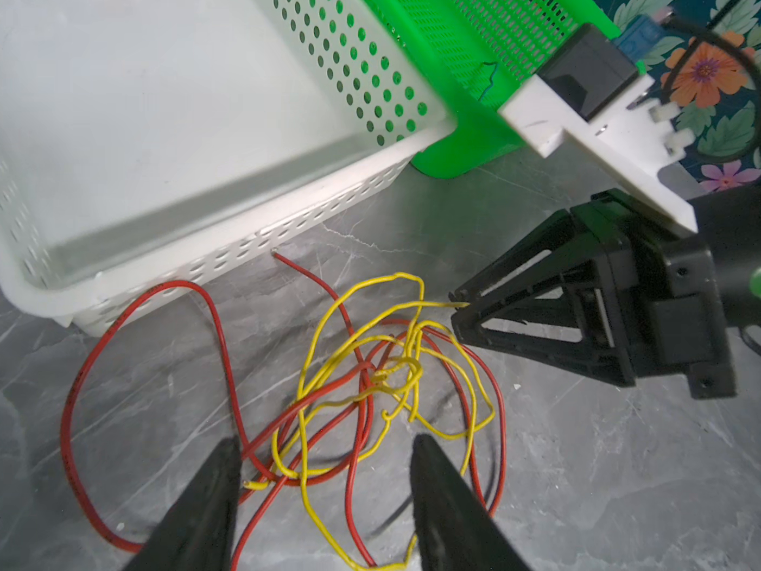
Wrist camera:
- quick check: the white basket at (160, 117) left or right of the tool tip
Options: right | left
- left
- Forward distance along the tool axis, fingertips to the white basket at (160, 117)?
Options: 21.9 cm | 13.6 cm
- 21.9 cm
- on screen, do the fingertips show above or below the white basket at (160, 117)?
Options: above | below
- below
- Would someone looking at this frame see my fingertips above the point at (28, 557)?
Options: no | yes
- yes
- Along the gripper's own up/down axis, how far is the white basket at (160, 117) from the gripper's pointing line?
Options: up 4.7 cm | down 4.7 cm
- up 4.7 cm
